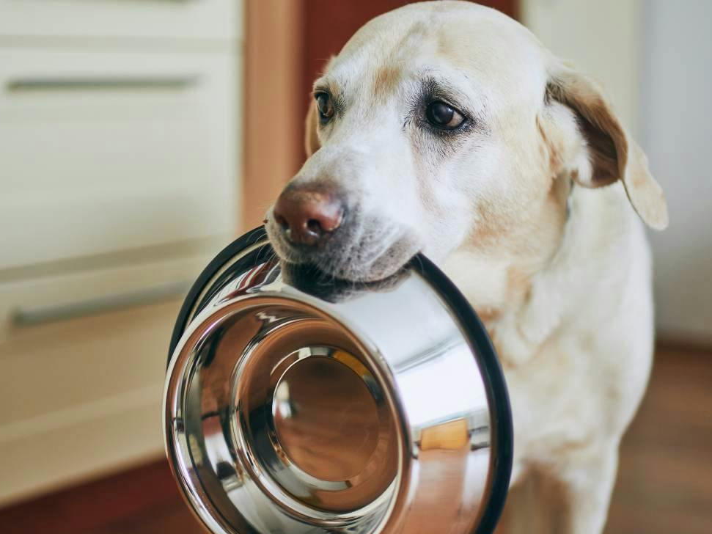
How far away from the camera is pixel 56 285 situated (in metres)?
1.63

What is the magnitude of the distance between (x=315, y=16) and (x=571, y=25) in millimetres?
810

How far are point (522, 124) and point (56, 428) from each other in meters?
0.97

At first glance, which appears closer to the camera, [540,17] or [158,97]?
[158,97]

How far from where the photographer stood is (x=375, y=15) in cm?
311

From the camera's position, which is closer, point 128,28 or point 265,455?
point 265,455

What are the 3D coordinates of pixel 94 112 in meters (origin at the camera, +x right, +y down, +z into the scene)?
(-0.41, -0.24, 1.66)

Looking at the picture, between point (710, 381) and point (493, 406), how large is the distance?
6.78ft

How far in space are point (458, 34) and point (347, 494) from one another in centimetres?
46

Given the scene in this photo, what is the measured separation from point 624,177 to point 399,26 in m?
0.27

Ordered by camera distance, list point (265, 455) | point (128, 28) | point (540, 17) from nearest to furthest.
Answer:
point (265, 455)
point (128, 28)
point (540, 17)

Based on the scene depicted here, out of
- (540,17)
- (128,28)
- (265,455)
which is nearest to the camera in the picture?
(265,455)

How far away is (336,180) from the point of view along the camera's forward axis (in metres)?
0.92

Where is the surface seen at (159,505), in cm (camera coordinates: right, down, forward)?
(-36, 44, 194)

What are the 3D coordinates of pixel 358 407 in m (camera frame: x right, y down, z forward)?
(0.00, 0.13, 1.02)

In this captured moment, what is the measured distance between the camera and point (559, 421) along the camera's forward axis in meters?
1.18

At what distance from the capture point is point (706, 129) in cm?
313

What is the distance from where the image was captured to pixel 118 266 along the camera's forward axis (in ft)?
5.65

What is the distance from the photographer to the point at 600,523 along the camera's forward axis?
1.26 metres

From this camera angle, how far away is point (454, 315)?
926 mm

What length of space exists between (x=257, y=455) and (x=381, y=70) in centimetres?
40

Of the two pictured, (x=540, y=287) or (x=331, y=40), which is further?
(x=331, y=40)

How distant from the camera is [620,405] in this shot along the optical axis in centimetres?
121
